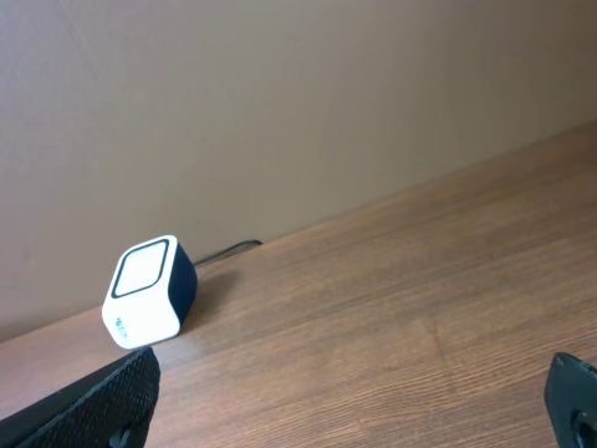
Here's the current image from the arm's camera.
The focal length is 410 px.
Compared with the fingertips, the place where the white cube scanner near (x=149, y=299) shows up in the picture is higher.
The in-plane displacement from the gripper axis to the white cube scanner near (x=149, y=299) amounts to 23.8 centimetres to the left and 20.4 centimetres down.
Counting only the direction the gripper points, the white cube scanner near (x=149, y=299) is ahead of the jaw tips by 31.5 centimetres.
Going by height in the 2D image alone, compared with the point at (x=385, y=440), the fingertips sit higher.
